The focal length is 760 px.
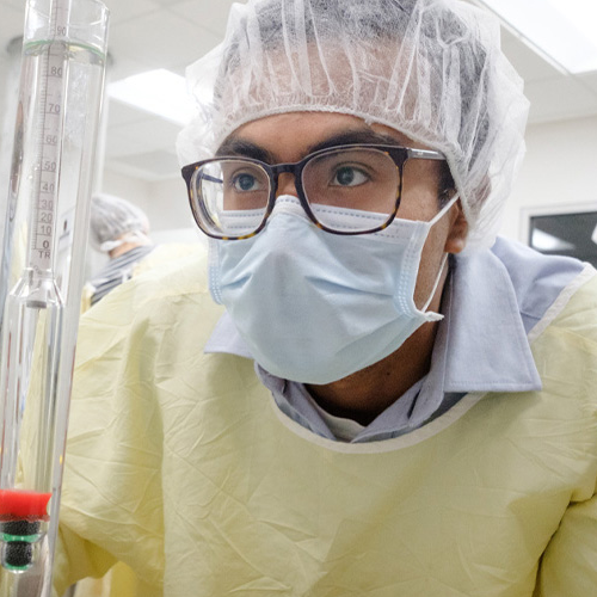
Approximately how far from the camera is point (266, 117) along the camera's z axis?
0.84 meters

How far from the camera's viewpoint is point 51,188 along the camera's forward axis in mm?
558

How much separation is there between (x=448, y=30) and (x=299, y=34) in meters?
0.18

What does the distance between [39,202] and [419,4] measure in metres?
0.51

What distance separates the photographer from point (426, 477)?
2.83ft

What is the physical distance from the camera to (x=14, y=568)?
544mm

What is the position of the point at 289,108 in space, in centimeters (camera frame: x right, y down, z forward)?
(-1, -20, 82)

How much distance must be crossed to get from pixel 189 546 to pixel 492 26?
0.74m

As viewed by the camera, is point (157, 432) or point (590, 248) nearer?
point (157, 432)

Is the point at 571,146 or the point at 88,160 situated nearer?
the point at 88,160

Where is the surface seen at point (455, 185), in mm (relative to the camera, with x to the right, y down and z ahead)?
(185, -133, 891)

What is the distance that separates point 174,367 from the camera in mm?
1023

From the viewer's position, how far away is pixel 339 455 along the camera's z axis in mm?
882

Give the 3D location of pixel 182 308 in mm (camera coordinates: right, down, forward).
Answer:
(-161, 14, 1063)

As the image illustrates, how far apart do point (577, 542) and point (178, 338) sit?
1.82 feet

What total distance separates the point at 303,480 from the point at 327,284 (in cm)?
25

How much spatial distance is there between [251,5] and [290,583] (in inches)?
26.9

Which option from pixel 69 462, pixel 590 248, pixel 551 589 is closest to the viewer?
pixel 551 589

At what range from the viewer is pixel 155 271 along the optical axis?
1.17 meters

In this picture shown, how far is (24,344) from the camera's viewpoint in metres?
0.55

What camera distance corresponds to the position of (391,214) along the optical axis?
818 mm

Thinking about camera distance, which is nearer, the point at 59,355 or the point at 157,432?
the point at 59,355

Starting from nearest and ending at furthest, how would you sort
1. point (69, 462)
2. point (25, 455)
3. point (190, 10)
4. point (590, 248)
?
point (25, 455) → point (69, 462) → point (190, 10) → point (590, 248)
